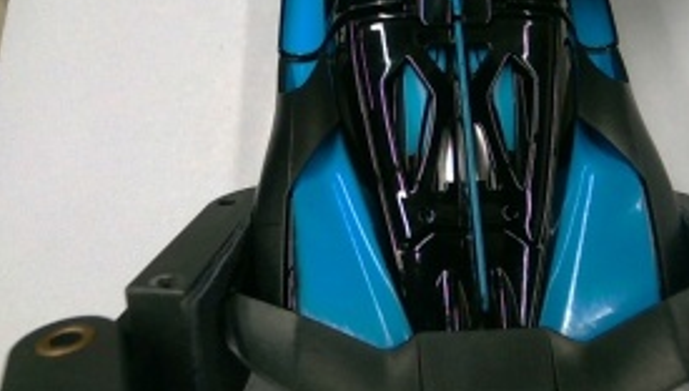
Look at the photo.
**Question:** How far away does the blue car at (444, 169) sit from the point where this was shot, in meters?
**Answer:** ~0.073 meters.

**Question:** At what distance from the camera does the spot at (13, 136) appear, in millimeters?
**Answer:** ~129 millimeters.

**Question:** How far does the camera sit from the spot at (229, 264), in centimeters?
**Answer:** ~7.3 centimeters.

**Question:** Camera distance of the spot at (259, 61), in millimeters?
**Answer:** ~130 millimeters.

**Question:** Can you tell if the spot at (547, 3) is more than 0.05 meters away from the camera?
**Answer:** Yep.

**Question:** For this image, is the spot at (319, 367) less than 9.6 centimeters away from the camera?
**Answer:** Yep.

